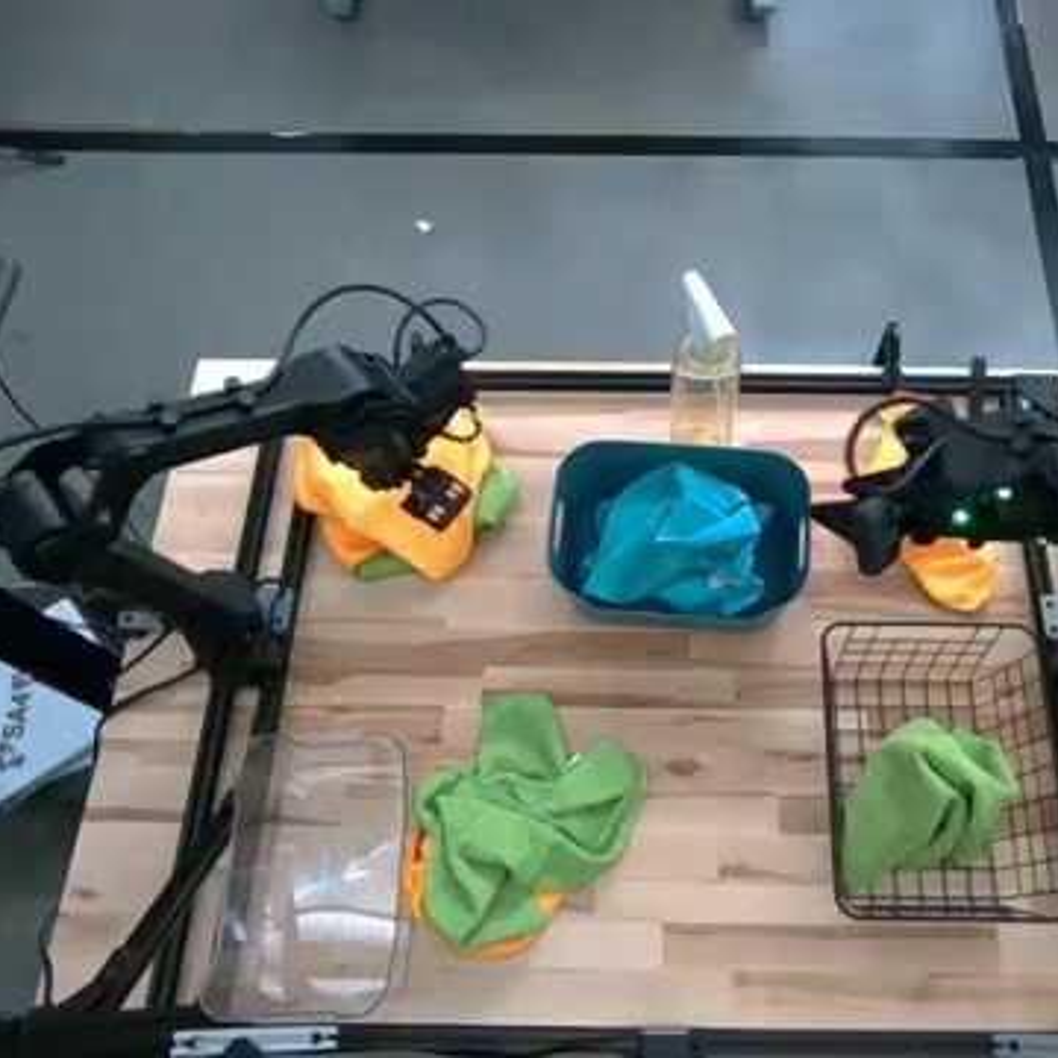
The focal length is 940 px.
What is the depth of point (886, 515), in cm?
70.5
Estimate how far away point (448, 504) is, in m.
0.957
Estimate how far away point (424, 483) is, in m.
0.966
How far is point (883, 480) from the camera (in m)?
0.823
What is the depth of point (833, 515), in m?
0.781
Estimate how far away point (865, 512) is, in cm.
69.9
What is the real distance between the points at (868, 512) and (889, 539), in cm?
2.9
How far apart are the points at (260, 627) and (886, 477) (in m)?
0.626
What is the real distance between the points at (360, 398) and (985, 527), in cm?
51.7
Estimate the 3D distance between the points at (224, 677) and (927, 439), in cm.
71.9
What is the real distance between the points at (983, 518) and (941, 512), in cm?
3.2
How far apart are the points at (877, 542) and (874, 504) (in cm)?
2.9
